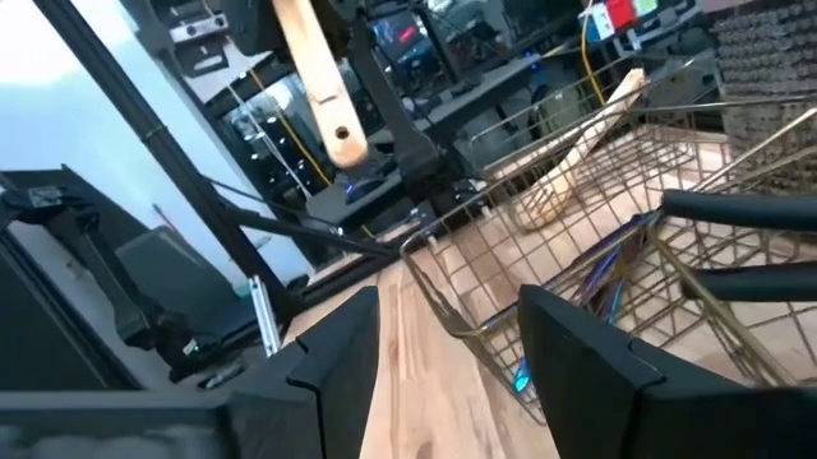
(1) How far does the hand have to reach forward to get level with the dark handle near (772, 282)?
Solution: ~3 inches
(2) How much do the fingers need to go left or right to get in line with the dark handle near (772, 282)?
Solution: Right by 6 inches
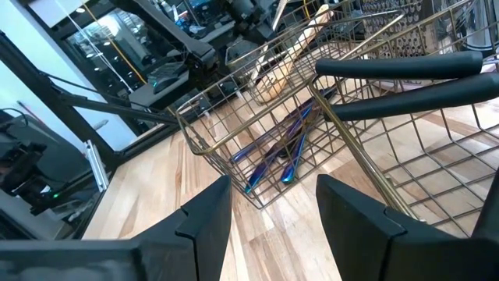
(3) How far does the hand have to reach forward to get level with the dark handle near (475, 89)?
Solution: ~3 inches
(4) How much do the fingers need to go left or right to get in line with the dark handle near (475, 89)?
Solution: Right by 5 inches
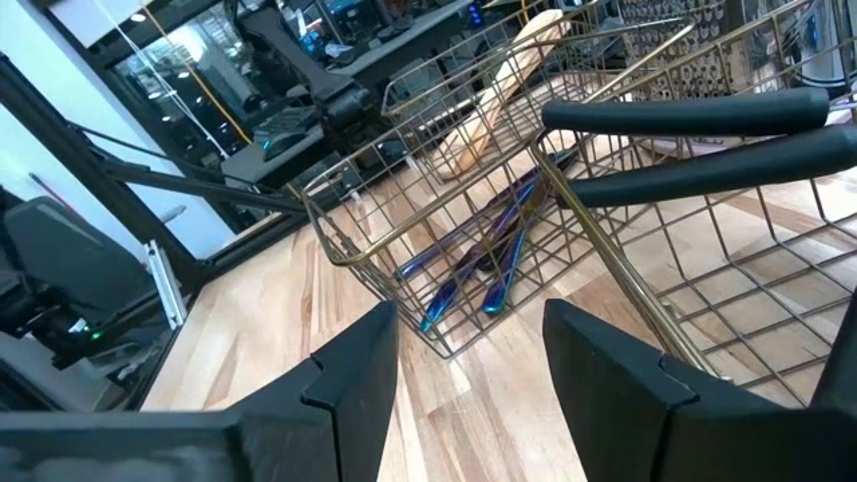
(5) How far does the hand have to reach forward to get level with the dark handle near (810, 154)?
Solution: ~3 inches
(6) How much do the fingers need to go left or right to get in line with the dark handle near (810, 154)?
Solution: Right by 5 inches
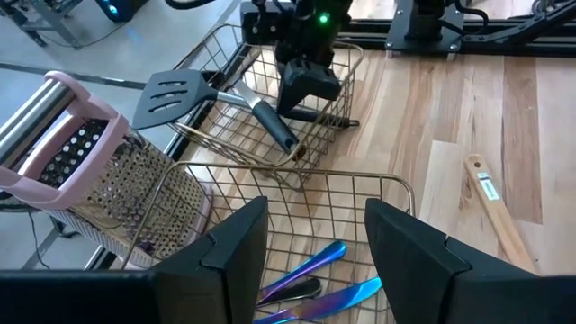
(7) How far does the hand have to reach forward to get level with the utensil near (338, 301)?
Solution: ~7 inches
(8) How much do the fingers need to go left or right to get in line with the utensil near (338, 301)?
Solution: Right by 2 inches
